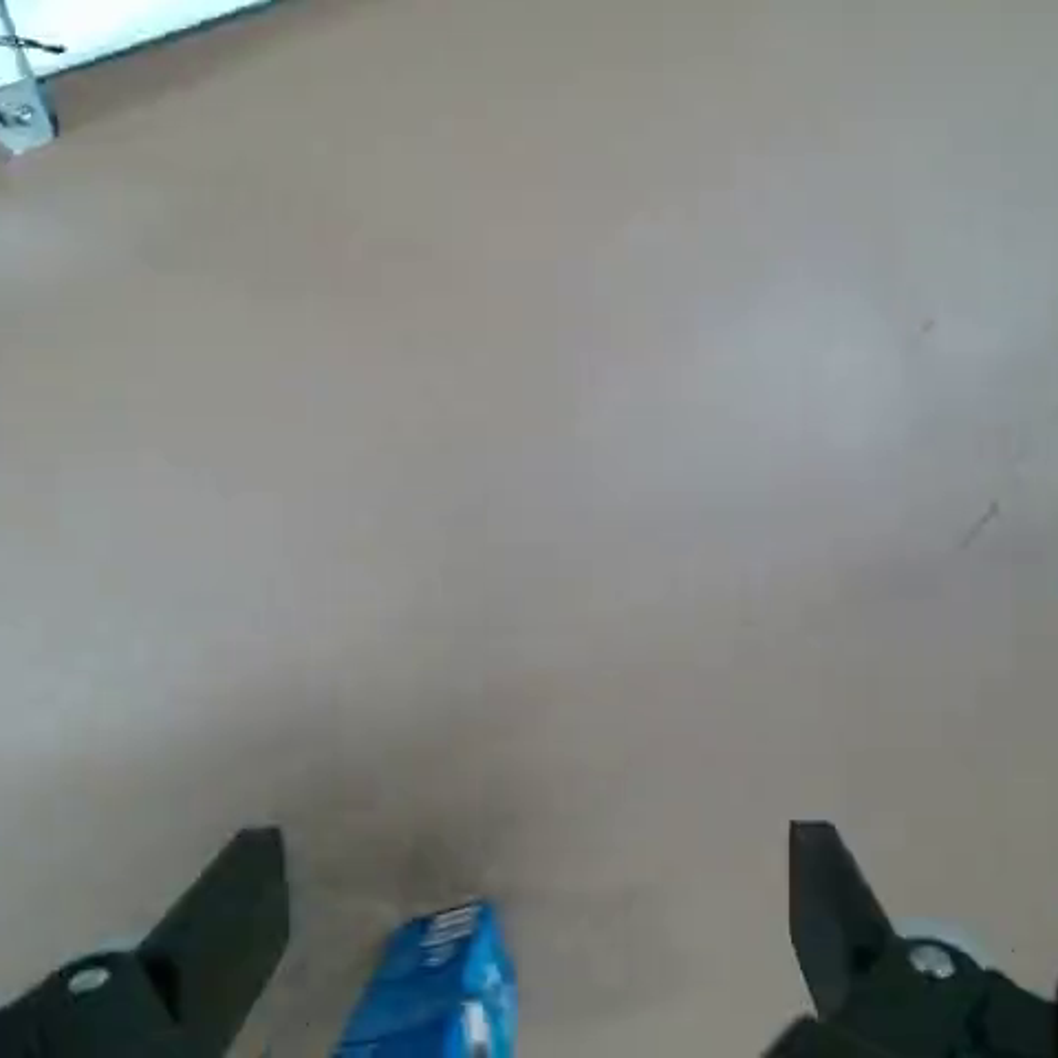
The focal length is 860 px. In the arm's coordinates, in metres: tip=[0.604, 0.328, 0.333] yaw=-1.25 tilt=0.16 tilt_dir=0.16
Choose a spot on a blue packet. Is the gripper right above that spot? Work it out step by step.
Blue packet: at (435, 995)
Spot straight below the gripper: (563, 655)
Error right in the image ≈ -0.056 m
Error up in the image ≈ -0.141 m
Image right, in the arm's axes = (cos(yaw), sin(yaw)) = (cos(-1.25), sin(-1.25)) = (0.315, -0.949)
Image up, in the arm's axes = (-sin(yaw), cos(yaw)) = (0.949, 0.315)
Move = error right * image right + error up * image up = -0.056 * (0.315, -0.949) + (-0.141) * (0.949, 0.315) = (-0.151, 0.009) m
Target = tip + move = (0.604, 0.328) + (-0.151, 0.009) = (0.453, 0.337) m
Distance to move = sqrt((-0.151)^2 + 0.009^2) = 0.151 m
Lined up (within 0.02 m)? 0.151 >= 0.02, so no
